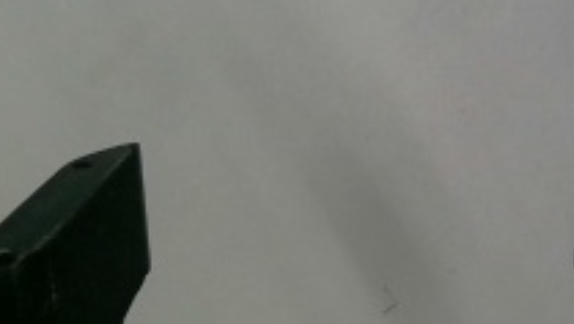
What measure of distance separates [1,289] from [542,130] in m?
0.15

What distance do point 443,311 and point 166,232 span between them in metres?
0.09

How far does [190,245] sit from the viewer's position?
185mm

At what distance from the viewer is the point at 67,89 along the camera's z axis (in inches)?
7.39

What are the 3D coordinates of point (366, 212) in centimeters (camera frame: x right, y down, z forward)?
(2.4, 1.5, 17.7)

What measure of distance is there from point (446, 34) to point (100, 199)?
0.395 feet

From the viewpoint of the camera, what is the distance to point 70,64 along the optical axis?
0.614ft

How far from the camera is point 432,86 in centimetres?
17.2

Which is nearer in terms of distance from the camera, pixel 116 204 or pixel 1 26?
pixel 116 204

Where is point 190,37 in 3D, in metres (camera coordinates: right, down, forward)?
(-0.029, -0.038, 0.181)

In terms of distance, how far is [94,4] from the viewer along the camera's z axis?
18.5 centimetres

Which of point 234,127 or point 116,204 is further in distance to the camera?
point 234,127

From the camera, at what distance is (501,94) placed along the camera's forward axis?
0.17m

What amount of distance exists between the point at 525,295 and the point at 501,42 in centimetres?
7.4

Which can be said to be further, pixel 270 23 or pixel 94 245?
pixel 270 23

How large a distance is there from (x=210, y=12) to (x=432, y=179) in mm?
83

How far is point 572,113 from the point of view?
0.547 feet

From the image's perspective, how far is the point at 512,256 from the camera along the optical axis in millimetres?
171

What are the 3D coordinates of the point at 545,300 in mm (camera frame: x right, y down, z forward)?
(75, 40, 171)

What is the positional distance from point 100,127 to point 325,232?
77mm

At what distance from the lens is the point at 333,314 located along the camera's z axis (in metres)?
0.18
